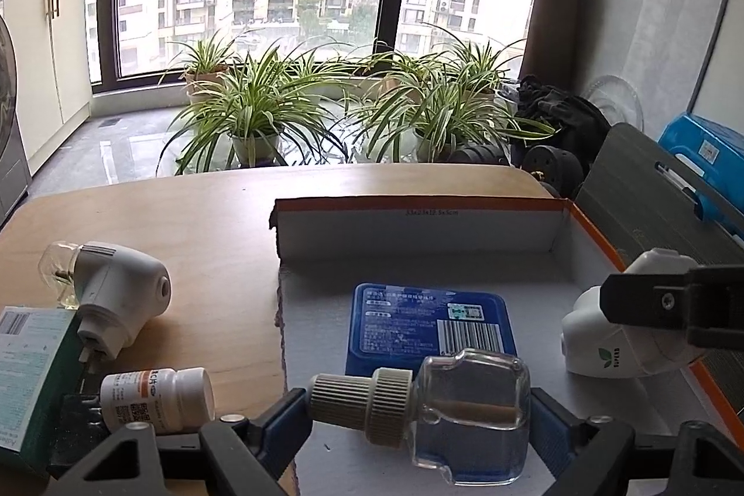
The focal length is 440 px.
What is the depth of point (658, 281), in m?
0.11
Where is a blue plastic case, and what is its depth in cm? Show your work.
Position in the image: (398, 326)
Edge pixels: (349, 328), (513, 341)
Apparent span = √((513 - 349)² + (341 - 328)²) = 165 px
Physical span ≈ 8.3 cm
Distance = focal length · physical span / apparent span = 440 · 8.3 / 165 = 22.1 cm
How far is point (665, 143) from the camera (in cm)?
70.5
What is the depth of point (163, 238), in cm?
29.2
